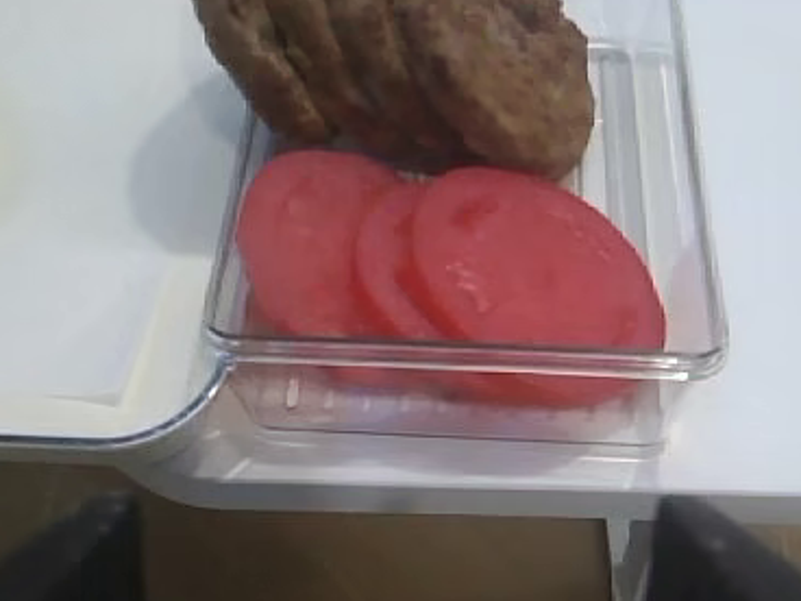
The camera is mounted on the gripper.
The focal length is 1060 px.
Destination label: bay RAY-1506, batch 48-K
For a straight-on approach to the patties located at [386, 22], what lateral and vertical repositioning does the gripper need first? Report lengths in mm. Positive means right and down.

[-2, -43]

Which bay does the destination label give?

Bay RAY-1506

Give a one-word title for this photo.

Ingredients

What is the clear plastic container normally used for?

It is normally used for holding and storing things such as food.

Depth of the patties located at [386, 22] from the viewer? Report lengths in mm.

318

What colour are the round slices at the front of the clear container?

Pinkish red

